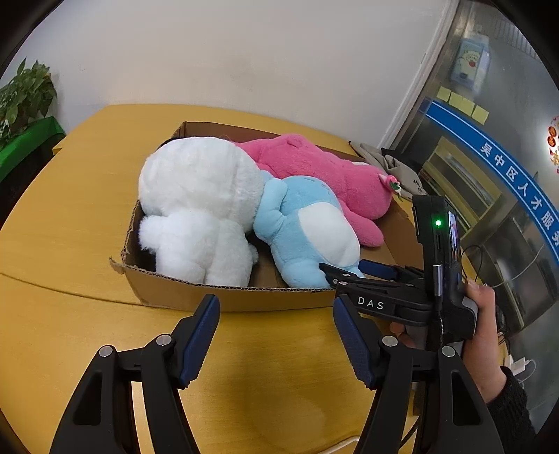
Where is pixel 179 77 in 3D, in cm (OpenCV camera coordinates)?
(-36.9, -62.2, 59.0)

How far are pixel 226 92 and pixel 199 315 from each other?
2.848 ft

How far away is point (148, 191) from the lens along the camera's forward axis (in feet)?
0.67

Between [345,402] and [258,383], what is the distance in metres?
0.12

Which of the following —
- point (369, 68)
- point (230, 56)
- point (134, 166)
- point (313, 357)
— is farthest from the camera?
point (369, 68)

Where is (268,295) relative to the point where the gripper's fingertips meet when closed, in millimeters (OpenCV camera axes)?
(-7, 17, 64)

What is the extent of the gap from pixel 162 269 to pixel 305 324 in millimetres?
187

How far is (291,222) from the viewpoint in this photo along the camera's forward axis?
242 mm

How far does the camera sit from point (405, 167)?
0.77m

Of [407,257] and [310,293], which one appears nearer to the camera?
[310,293]

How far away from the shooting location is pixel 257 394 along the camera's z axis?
0.19 metres

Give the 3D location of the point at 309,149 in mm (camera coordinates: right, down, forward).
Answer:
(57, -158, 349)

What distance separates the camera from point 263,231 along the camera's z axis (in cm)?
25.0

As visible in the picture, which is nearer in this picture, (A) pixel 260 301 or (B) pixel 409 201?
(A) pixel 260 301

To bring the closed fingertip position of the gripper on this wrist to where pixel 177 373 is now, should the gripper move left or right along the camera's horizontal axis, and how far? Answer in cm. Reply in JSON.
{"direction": "left", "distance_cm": 3.6}

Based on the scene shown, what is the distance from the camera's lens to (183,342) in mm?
76

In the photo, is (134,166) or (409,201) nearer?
(134,166)

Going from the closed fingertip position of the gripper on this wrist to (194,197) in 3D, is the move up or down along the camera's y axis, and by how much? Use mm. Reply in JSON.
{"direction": "up", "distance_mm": 77}

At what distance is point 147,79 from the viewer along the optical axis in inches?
21.66

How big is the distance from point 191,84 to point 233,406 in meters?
0.94

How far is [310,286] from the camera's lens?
0.22 meters

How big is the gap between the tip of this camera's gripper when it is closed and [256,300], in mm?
79

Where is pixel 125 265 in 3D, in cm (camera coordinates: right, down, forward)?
(-12.1, 2.1, 14.3)

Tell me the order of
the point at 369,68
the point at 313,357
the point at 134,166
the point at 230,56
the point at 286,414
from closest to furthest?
1. the point at 286,414
2. the point at 313,357
3. the point at 134,166
4. the point at 230,56
5. the point at 369,68

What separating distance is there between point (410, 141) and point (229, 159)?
1.13m

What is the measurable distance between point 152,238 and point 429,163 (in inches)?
44.87

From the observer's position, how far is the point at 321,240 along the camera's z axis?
24.1 centimetres
